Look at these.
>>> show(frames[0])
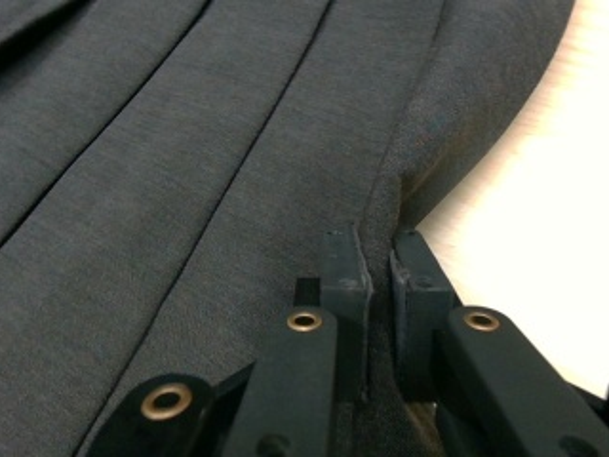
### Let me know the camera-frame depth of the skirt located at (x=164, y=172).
approx. 147 millimeters

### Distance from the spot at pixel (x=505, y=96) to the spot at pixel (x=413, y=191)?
approx. 48 millimeters

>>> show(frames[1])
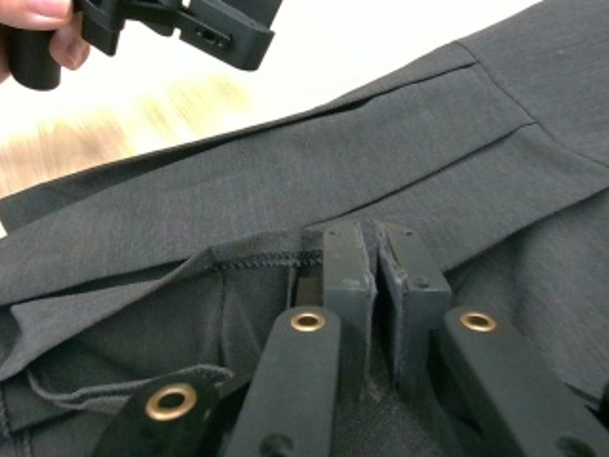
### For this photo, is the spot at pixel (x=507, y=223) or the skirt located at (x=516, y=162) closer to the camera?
the spot at pixel (x=507, y=223)

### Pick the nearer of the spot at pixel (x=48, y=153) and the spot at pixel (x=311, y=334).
the spot at pixel (x=311, y=334)

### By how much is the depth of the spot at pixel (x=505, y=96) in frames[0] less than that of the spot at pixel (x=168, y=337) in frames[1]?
29 millimeters

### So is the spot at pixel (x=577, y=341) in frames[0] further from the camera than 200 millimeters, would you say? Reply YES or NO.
NO

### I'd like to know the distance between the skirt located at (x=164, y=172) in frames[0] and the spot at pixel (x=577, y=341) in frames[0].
approx. 137 millimeters

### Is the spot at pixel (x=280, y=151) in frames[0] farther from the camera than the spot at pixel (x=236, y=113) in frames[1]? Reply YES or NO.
NO

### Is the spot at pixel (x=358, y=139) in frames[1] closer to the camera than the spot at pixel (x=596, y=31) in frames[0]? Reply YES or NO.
NO

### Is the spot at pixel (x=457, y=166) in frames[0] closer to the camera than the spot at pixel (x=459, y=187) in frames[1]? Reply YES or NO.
YES

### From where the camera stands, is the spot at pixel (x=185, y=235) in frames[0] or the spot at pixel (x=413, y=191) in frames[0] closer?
the spot at pixel (x=413, y=191) in frames[0]

